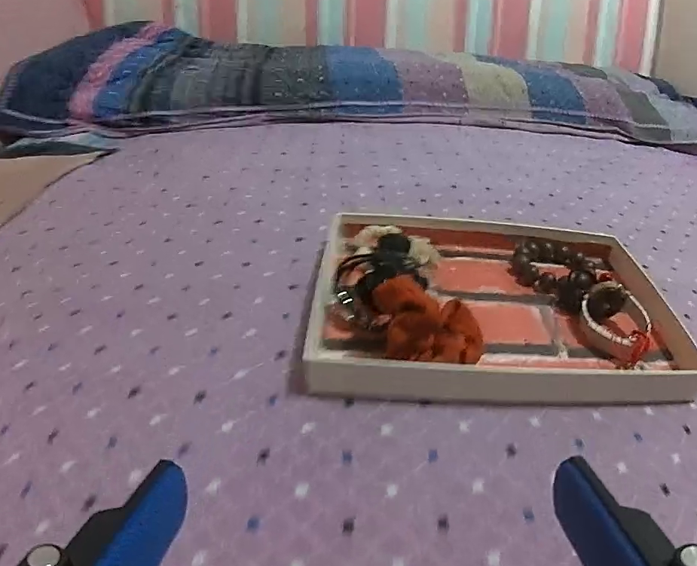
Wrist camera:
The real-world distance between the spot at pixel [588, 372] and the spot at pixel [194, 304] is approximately 34.7 centimeters.
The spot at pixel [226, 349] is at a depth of 37.0 centimeters.
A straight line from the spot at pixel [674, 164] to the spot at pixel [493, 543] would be 113.9 centimeters long.
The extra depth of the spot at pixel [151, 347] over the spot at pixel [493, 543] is 14.6 centimeters.
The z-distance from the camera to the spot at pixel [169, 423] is 29.7 centimeters.
